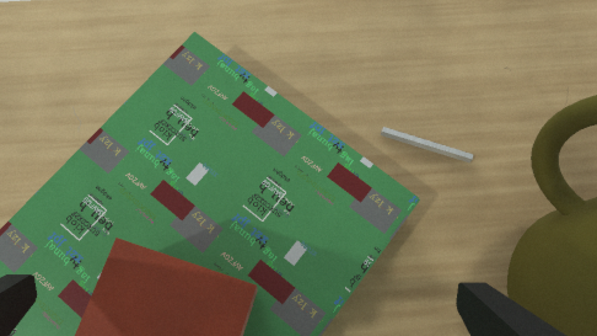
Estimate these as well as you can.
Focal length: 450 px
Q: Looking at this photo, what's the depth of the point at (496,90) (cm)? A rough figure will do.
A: Approximately 24 cm.
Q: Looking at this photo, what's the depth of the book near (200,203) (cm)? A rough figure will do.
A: Approximately 18 cm.
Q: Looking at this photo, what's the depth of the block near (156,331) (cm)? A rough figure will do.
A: Approximately 13 cm.
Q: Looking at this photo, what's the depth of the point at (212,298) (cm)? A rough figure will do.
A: Approximately 13 cm.
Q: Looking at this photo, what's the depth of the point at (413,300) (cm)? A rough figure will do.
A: Approximately 20 cm.
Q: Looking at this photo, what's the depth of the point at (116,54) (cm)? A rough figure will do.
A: Approximately 23 cm.
